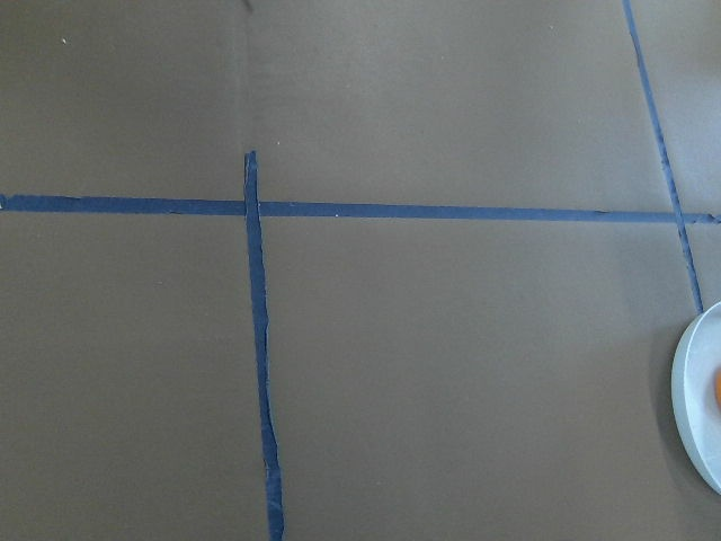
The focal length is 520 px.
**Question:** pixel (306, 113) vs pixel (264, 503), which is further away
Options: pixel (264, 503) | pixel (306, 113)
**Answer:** pixel (306, 113)

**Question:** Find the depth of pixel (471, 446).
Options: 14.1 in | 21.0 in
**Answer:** 14.1 in

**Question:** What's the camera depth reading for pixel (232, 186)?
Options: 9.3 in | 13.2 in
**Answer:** 13.2 in

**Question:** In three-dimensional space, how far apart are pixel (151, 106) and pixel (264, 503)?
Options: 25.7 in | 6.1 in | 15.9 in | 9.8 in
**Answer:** 9.8 in

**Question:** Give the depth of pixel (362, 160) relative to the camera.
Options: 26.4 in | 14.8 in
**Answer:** 14.8 in

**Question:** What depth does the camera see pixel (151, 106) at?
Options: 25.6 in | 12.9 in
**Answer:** 12.9 in

